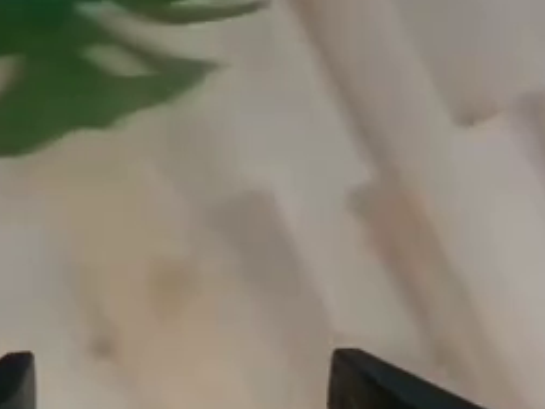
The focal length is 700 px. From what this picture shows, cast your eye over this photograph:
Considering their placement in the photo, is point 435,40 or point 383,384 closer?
point 383,384

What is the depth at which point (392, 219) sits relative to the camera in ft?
1.048

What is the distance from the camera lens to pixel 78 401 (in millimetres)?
282

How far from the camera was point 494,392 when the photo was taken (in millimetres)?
326

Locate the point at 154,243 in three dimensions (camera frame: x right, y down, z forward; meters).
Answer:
(-0.050, 0.016, 0.294)

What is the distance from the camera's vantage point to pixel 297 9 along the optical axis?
1.031 ft

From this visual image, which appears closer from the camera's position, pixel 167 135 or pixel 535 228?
pixel 167 135

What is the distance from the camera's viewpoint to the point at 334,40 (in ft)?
1.042

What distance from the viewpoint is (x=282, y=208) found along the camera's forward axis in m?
0.308

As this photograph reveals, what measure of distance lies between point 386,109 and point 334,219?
5.2 cm

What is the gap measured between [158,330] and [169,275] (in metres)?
0.023

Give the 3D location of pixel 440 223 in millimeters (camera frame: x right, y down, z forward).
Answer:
(70, 9, 325)

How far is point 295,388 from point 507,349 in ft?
0.313

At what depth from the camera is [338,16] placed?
1.045 ft

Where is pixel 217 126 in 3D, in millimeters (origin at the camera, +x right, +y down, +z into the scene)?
(-24, -33, 303)

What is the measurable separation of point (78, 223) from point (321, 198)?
0.103 m

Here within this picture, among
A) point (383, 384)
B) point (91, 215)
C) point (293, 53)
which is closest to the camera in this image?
point (383, 384)

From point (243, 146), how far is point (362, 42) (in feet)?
0.223

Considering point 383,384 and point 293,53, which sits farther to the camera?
point 293,53

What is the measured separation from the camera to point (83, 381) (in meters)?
0.283

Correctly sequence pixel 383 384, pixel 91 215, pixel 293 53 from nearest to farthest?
1. pixel 383 384
2. pixel 91 215
3. pixel 293 53

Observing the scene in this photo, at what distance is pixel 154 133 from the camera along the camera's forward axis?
296 millimetres

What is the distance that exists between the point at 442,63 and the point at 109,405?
0.204 m
